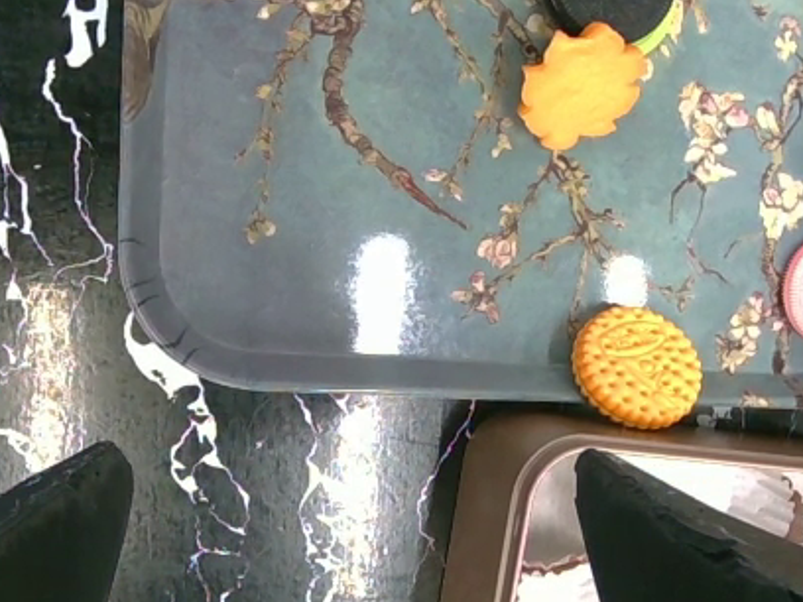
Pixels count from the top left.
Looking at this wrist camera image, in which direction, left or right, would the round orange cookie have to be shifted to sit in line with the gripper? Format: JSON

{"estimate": "left"}

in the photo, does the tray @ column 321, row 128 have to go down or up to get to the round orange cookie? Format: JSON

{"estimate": "down"}

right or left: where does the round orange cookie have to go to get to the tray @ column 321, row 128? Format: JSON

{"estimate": "left"}

